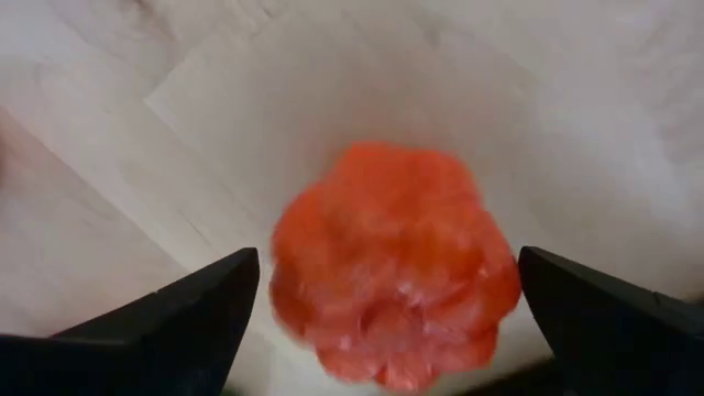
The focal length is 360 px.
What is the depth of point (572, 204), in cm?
13.5
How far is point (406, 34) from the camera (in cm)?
11.4
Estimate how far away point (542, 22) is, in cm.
10.9
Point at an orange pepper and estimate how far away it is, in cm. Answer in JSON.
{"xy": [393, 264], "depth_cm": 9.0}
